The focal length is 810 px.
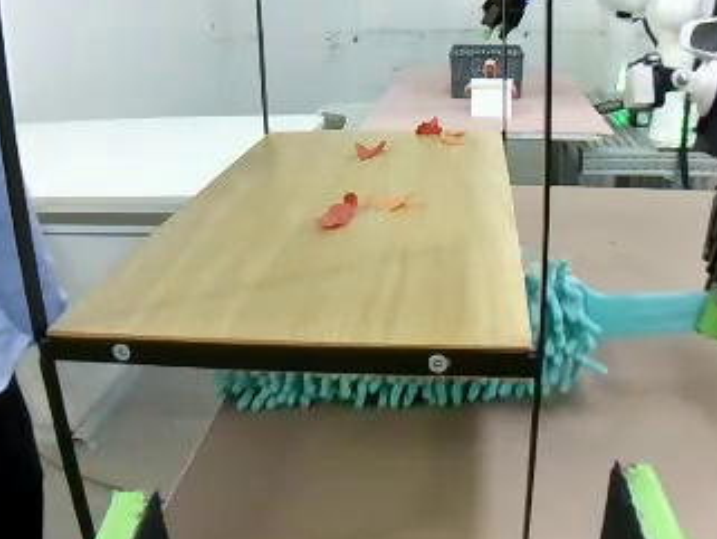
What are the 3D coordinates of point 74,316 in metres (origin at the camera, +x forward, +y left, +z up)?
(0.341, 0.125, -0.021)

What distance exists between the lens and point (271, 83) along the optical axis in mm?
3633

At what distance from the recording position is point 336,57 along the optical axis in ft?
11.69

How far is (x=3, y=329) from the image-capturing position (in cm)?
64.6

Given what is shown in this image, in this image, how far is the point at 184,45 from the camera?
297.3 cm

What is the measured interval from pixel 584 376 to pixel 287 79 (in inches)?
126.37

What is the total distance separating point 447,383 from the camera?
58.3 cm

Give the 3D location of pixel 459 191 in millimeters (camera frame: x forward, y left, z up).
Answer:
(493, -62, 48)

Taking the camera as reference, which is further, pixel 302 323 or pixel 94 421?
pixel 94 421

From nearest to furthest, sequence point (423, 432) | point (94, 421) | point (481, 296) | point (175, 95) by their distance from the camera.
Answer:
point (481, 296)
point (423, 432)
point (94, 421)
point (175, 95)

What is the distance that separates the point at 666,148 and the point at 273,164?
1589mm

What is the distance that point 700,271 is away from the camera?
2.557 ft

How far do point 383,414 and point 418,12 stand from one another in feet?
10.36

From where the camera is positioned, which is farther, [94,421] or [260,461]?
[94,421]

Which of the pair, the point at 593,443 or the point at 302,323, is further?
the point at 593,443

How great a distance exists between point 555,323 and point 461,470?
0.417 feet

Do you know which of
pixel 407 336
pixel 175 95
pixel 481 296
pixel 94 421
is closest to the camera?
pixel 407 336

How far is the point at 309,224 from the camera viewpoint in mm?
442

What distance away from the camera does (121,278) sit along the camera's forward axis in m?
0.38

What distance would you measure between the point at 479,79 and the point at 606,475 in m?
1.81

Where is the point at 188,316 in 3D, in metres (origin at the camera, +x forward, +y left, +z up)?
(0.335, 0.071, -0.020)

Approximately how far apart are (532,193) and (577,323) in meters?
0.53

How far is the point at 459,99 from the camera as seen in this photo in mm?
2217
